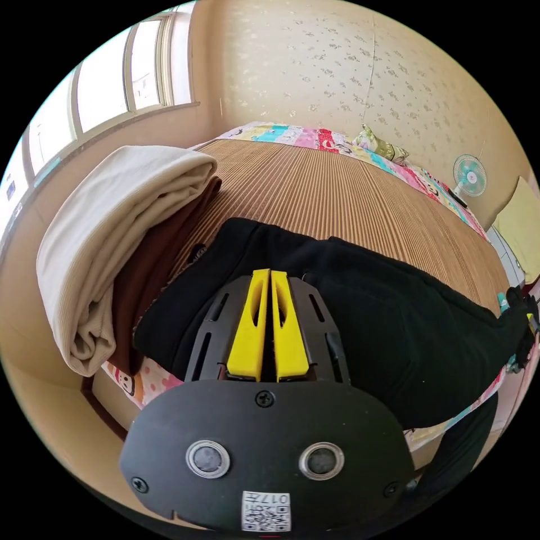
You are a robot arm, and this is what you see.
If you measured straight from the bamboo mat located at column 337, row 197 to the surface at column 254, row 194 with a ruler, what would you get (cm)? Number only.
22.7
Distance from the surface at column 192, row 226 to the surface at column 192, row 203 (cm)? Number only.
5.0
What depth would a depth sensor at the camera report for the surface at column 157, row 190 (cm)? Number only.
16.4
